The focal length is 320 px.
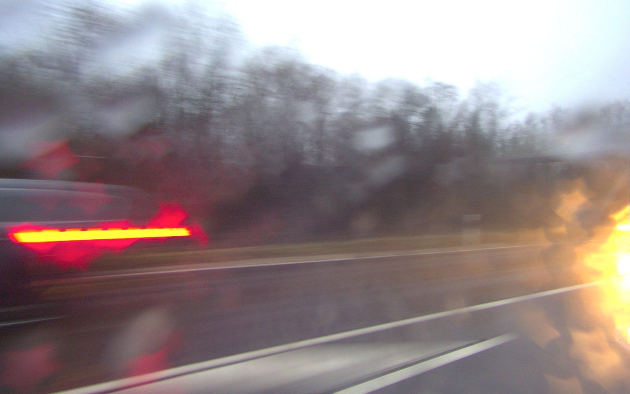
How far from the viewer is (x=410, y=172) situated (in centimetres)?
2418

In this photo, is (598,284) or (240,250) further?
(240,250)

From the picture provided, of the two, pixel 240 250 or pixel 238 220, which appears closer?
pixel 240 250

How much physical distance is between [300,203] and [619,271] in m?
12.1

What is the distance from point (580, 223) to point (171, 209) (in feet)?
75.2

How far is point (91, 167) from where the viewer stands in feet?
37.9

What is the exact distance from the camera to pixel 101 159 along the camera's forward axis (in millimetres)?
11800

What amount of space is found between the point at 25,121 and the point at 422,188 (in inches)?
746

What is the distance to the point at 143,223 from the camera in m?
3.86

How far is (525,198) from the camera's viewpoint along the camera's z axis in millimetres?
21361

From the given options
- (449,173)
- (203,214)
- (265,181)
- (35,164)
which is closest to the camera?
(203,214)

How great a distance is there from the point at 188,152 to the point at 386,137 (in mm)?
10223

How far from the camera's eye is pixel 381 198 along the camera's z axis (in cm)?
1950

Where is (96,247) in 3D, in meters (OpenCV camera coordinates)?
(-2.43, 0.51, 3.56)

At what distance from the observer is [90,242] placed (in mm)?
3536

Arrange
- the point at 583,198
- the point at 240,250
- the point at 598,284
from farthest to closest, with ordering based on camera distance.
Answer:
the point at 583,198, the point at 240,250, the point at 598,284

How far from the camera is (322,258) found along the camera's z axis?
8.19 m

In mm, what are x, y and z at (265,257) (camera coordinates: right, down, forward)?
(-1346, 1439, 8317)

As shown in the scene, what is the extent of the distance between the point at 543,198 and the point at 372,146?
1305cm

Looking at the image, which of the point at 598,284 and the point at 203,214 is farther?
the point at 598,284

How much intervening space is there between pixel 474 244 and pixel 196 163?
11.0 metres

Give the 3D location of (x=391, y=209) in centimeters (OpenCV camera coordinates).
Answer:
(449, 58, 1943)

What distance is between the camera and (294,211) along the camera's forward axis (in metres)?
15.4
